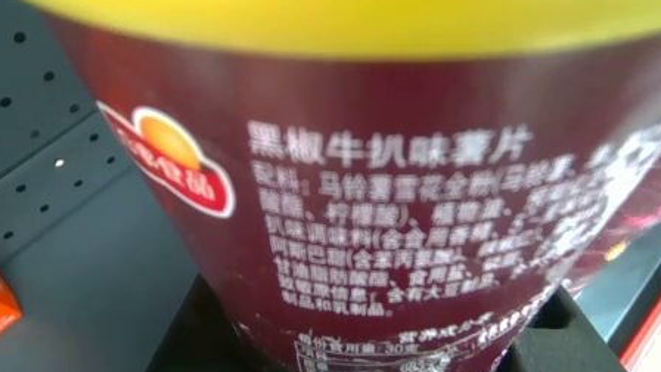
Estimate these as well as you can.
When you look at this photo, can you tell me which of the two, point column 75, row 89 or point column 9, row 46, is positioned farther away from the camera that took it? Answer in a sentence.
Point column 75, row 89 sits farther back.
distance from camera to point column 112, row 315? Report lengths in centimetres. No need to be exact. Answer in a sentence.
I'd say 27cm.
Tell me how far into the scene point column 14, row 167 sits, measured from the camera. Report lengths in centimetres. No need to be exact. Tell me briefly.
About 26cm from the camera.
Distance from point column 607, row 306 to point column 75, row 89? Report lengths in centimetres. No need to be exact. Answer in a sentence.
It comes to 32cm.
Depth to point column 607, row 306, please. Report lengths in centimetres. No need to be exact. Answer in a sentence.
It's 27cm away.
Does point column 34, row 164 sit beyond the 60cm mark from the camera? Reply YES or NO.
NO
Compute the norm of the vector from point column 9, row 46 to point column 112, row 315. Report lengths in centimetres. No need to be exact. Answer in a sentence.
The distance is about 15cm.
